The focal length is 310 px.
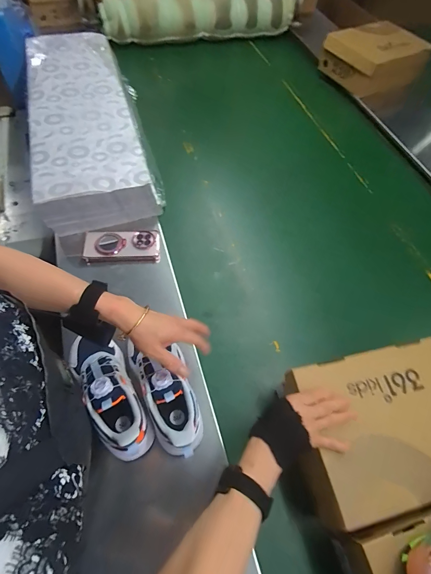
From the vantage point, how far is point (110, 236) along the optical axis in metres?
0.70

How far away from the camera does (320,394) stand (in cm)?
46.4

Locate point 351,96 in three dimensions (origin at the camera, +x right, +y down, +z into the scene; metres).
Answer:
(0.479, -0.669, 1.091)

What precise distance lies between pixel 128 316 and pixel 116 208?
371 mm

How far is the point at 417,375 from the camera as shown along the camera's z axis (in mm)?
504

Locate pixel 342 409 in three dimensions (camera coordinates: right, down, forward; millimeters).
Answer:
(186, 179, 454)

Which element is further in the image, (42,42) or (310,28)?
(310,28)

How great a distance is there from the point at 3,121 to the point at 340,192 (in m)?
1.09

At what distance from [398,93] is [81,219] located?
1.26 meters

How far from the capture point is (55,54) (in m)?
0.94

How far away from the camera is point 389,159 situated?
36.98 inches

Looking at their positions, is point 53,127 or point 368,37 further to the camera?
point 368,37

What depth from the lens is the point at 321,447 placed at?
43.9 centimetres

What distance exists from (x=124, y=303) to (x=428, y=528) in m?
0.49

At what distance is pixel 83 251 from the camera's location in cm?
66.7

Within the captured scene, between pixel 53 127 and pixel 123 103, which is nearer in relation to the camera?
pixel 53 127

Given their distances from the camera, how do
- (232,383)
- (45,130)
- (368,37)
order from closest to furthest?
(232,383)
(45,130)
(368,37)

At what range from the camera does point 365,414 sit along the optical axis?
1.539 feet

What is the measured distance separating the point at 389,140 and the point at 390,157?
7.9 cm

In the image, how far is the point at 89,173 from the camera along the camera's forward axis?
68.6 centimetres

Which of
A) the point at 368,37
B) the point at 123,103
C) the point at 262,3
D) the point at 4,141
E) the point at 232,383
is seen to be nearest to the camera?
the point at 232,383

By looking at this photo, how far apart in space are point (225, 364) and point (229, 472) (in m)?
0.25

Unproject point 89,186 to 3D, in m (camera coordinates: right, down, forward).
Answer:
(-0.266, -0.213, 0.657)
